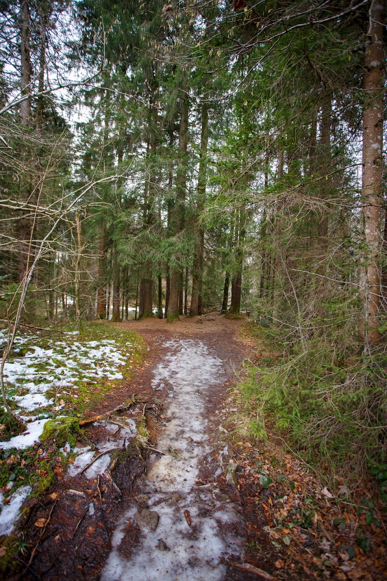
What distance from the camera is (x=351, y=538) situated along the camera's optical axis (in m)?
2.11

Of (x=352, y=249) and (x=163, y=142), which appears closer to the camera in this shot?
(x=352, y=249)

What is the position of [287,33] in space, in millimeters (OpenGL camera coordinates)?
(1304, 3583, -3332)

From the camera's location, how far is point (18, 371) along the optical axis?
429 centimetres

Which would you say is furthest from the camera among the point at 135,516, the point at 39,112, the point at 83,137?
the point at 83,137

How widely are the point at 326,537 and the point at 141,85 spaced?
48.2 feet

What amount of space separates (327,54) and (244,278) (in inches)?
279

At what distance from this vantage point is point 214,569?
6.38ft

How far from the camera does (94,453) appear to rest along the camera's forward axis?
2861 mm

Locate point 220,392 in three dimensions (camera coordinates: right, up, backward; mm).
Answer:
(555, -2064, -4863)

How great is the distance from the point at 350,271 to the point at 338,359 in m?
1.12

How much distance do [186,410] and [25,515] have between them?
2.47m

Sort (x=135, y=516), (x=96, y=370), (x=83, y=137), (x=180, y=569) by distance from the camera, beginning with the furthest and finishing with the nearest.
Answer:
(x=83, y=137) > (x=96, y=370) > (x=135, y=516) > (x=180, y=569)

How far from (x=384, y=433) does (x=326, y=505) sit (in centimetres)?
95

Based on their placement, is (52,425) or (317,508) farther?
(52,425)

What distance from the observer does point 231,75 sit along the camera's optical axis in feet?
13.6

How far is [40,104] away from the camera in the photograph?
8.70 m

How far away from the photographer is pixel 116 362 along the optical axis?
5.92m

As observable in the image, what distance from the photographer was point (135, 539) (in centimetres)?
213

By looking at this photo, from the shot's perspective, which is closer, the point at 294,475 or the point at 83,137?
the point at 294,475

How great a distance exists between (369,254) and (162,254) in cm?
859

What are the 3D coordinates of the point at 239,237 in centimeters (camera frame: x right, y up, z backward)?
(171, 197, -892)

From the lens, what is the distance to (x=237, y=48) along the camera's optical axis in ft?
11.5
